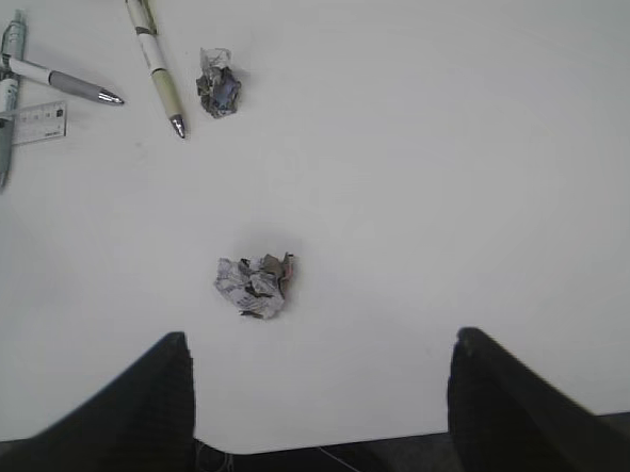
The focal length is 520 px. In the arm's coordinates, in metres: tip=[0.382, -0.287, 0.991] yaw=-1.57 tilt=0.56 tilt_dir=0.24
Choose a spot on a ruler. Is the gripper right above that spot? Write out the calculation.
Ruler: at (22, 127)
Going straight down, the gripper lands at: (361, 313)
Offset right in the picture ≈ -0.249 m
Offset up in the picture ≈ 0.139 m
Picture right, in the arm's axes = (cos(yaw), sin(yaw)) = (cos(-1.57), sin(-1.57)) = (0.001, -1.000)
Picture up, in the arm's axes = (-sin(yaw), cos(yaw)) = (1.000, 0.001)
Move = offset right * picture right + offset up * picture up = -0.249 * (0.001, -1.000) + 0.139 * (1.000, 0.001) = (0.139, 0.249) m
New position = tip + move = (0.382, -0.287) + (0.139, 0.249) = (0.521, -0.038) m
Length of the move = sqrt(0.139^2 + 0.249^2) = 0.285 m
Lined up (within 0.02 m)? 0.285 >= 0.02, so no
